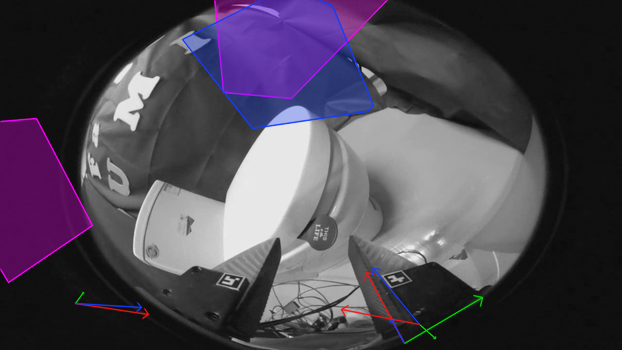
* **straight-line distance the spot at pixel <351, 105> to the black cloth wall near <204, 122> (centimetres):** 87
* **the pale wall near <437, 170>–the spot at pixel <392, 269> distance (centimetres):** 51
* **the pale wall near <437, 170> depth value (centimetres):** 42
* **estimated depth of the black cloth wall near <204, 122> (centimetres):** 67
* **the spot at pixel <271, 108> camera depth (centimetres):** 84
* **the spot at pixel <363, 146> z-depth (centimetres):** 71
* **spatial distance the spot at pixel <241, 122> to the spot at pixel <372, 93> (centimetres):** 79
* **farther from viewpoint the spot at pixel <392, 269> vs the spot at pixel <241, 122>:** spot at pixel <241, 122>
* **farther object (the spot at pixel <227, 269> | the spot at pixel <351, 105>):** spot at pixel <351, 105>
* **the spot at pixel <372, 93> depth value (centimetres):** 72
